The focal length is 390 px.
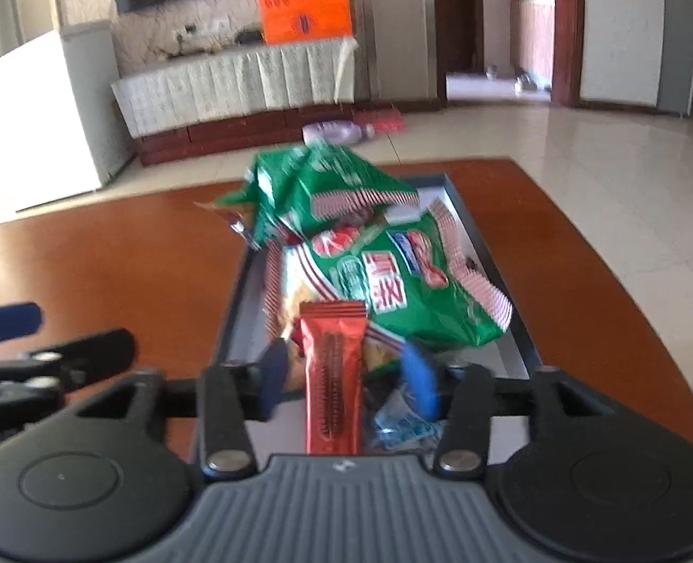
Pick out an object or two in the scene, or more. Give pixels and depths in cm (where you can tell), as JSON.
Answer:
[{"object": "blue packet", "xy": [401, 424], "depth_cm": 17.9}, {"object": "red snack bar", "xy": [334, 376]}, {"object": "grey tray", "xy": [233, 307], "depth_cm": 24.8}]

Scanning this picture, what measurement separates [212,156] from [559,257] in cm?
185.7

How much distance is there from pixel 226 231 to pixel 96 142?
1.755 meters

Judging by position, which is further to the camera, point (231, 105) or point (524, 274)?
point (231, 105)

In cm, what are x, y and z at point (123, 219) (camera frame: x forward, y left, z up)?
(42.9, 27.9, 7.2)

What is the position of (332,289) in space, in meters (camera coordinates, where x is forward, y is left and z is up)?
(0.195, 0.007, -0.004)

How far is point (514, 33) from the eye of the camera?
2.713m

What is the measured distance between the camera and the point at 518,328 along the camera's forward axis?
200 millimetres

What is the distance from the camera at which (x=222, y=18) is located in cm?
171.2

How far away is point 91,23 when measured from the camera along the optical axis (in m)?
1.359

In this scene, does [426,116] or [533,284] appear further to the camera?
[426,116]

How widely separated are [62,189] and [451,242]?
84.47 inches

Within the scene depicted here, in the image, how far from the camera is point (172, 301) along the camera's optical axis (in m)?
0.304

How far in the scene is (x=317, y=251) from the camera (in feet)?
0.677

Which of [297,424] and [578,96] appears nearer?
[297,424]

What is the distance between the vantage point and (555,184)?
1317 millimetres

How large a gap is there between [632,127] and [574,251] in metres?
2.409

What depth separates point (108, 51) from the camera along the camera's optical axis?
1.567m
